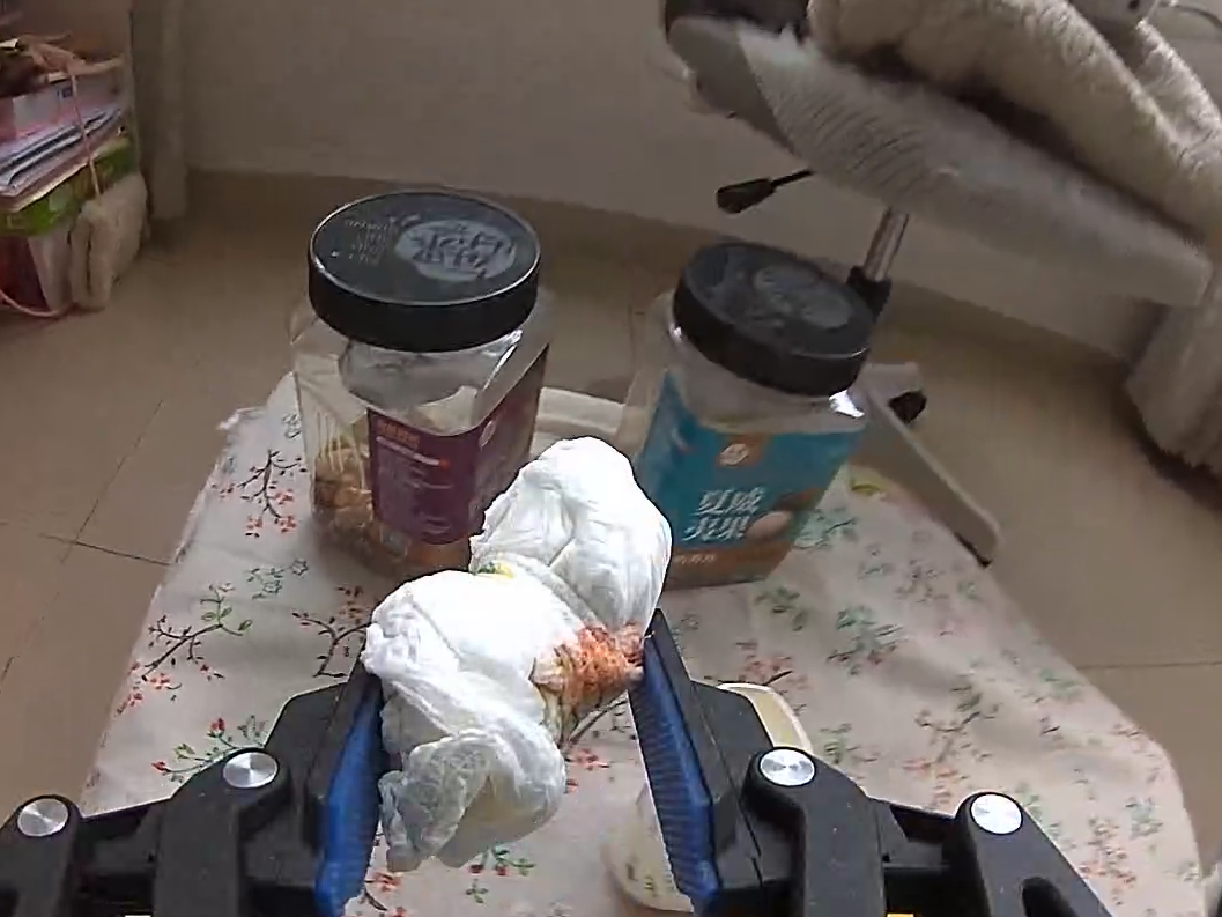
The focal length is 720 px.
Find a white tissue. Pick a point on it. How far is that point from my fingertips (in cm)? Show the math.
Where the fingertips would meet: at (517, 647), depth ≈ 13.1 cm
White tissue: at (484, 657), depth ≈ 9.5 cm
Forward = object depth - fingertip depth = 9.5 - 13.1 = -3.6 cm
Right of the fingertips ≈ -0.4 cm
Down from the fingertips ≈ -0.8 cm
Straight-line distance = √(forward² + right² + down²) = √((-3.6)² + (-0.4)² + (-0.8)²) = 3.7 cm
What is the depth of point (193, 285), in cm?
100.3
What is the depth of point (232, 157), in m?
1.099
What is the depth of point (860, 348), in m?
0.276
